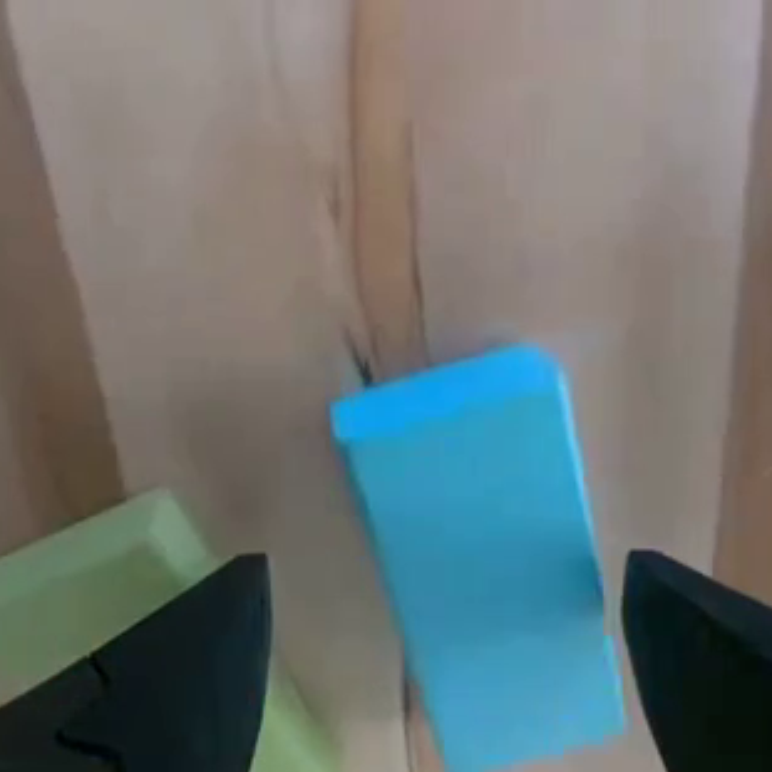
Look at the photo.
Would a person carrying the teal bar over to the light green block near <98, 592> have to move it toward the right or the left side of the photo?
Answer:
left
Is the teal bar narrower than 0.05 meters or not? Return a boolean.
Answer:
True
